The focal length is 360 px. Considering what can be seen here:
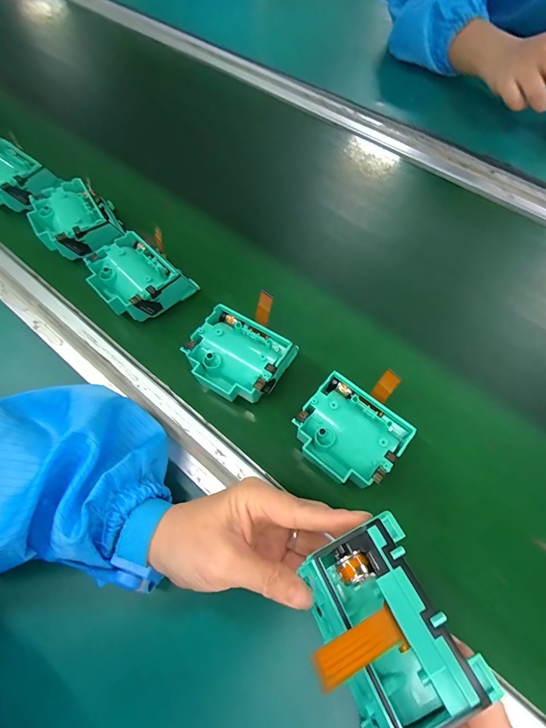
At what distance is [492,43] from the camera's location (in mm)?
429

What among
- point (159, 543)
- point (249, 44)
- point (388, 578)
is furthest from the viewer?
point (249, 44)

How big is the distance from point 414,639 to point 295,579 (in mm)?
68

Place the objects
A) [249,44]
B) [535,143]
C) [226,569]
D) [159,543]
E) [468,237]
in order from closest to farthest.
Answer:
[226,569] → [159,543] → [535,143] → [468,237] → [249,44]

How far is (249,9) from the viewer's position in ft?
3.663

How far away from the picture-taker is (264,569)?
19.4cm

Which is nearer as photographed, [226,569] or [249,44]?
[226,569]

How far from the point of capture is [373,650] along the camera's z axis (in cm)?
14.3

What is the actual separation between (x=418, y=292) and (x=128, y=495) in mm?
680

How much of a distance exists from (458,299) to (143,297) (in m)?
0.643

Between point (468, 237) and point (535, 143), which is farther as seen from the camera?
point (468, 237)

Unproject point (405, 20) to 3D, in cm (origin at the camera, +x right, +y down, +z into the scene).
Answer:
(17.7, -45.9, 48.2)

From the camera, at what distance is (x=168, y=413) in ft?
1.018

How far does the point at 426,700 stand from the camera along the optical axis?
0.477 feet

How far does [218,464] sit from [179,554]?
0.094m

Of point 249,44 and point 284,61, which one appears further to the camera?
point 284,61

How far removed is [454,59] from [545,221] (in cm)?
26.1

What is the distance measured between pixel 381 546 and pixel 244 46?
157.2cm

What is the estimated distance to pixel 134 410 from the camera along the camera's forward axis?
0.898 ft

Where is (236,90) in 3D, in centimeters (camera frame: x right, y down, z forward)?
(-4.7, -35.4, 46.7)

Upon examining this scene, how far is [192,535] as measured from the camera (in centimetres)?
20.2

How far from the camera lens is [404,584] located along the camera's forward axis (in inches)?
6.13

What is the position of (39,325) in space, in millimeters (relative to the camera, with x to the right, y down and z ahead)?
(-225, -37, 347)
